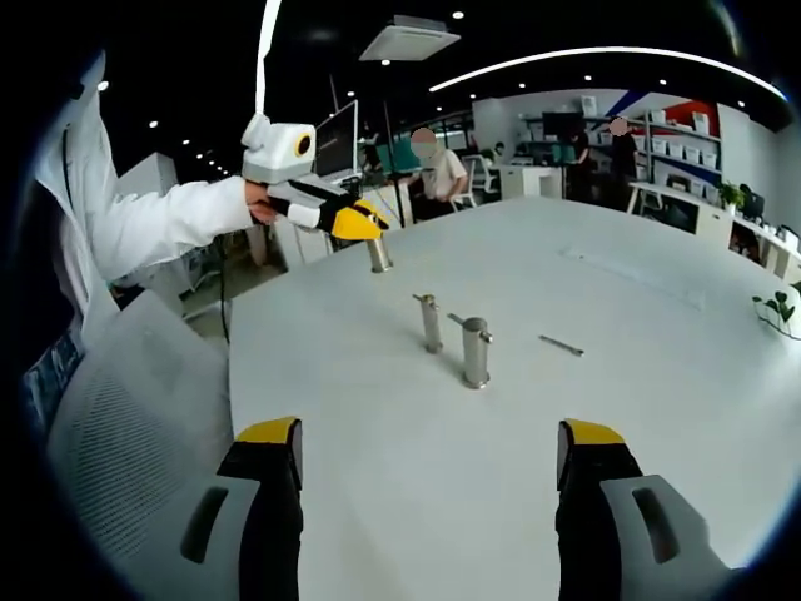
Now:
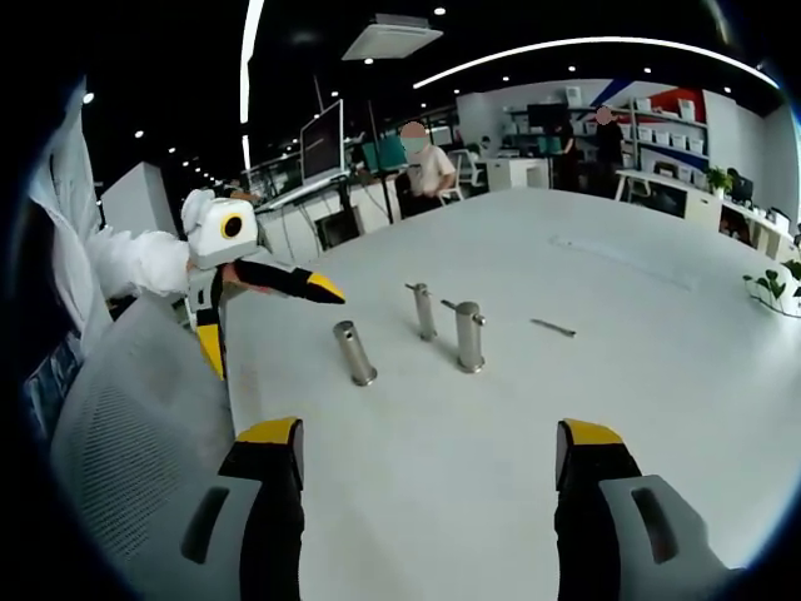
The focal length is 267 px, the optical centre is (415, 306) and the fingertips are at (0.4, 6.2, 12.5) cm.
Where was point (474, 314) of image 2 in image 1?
[482, 331]
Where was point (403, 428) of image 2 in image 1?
[403, 440]
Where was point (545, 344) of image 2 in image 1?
[552, 361]
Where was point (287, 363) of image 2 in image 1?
[289, 367]
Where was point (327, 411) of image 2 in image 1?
[327, 416]
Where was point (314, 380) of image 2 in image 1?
[317, 386]
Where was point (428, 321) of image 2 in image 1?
[434, 333]
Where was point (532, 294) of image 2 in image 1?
[541, 308]
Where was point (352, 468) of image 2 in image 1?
[349, 476]
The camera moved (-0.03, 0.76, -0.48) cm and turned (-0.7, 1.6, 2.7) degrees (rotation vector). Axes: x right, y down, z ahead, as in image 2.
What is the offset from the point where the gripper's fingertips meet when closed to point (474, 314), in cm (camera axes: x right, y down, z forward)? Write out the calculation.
In image 1: (482, 331)
Lens distortion: small
Corrected for the turn = (482, 331) rotated by (0.7, -1.6, -2.7) degrees = (475, 325)
Parallax in y = 325 - 314 = 11 px
Pixels from centre = 325 - 306 = 19 px
Depth = (focal length × move down - pixels from centre × move ahead) / parallax = (267 × 0.76 - 19 × (-0.48)) / 11 = (202.92 - (-9.12)) / 11 = 212.04 / 11 = 19.3 cm
Right of the camera = (x - centre x) × depth / focal length = (474 - 415) × 19.3 / 267 = 4.3 cm
Down from the camera = (y - centre y) × depth / focal length = (314 - 306) × 19.3 / 267 = 0.6 cm
Offset = (right, down, depth) - fingertips = (4.3, 0.6, 19.3) - (0.4, 6.2, 12.5) = (3.9, -5.6, 6.8) cm
If I closed now, would that point be between the fingertips? no
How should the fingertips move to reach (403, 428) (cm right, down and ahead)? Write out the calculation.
In image 1: (403, 440)
Lens distortion: too large to triangulate
Depth ≈ 19.6 cm
Right of the camera ≈ -1.0 cm
Down from the camera ≈ 9.7 cm
Offset = (right, down, depth) - fingertips = (-1.0, 9.7, 19.6) - (0.4, 6.2, 12.5) = (-1.4, 3.5, 7.1) cm
If I closed now, would that point be between the fingertips? no
